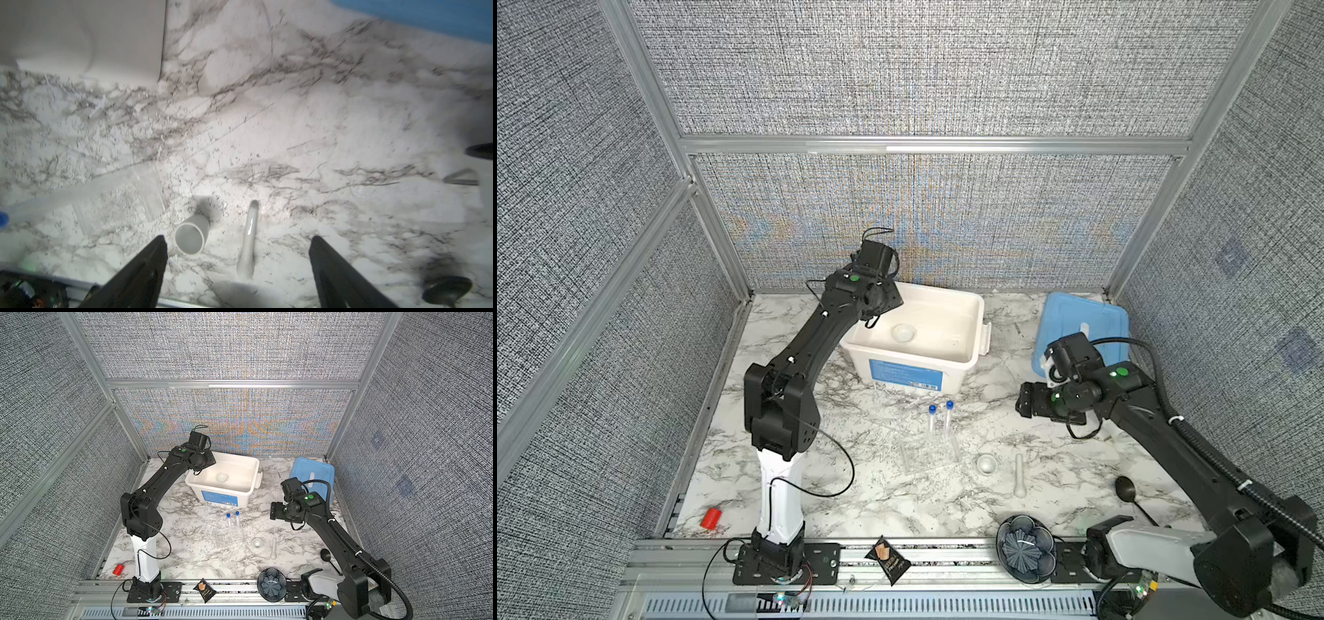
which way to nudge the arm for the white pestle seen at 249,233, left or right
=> The side of the gripper that the white pestle seen at 249,233 is on is the right.
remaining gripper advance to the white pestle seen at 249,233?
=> Along the tool axis, the white pestle seen at 249,233 sits beyond the tool tip by 0.099 m.
